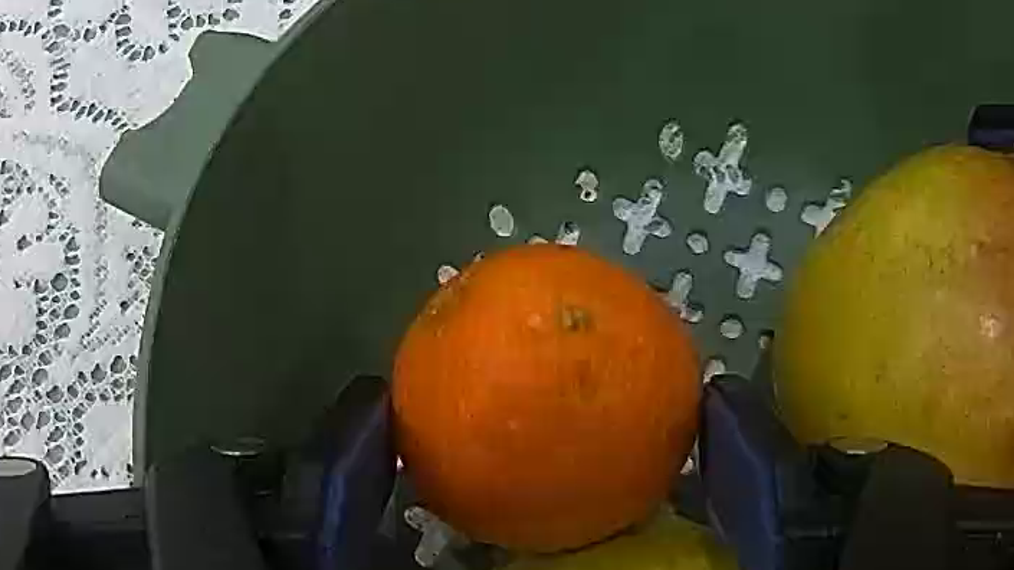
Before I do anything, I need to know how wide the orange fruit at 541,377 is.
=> Around 4.2 cm, I'd say.
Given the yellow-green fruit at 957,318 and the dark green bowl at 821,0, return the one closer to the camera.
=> The yellow-green fruit sits closer.
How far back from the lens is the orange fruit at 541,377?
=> Somewhere near 13.8 cm.
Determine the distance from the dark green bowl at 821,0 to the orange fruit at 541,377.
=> Estimated: 10.8 cm.
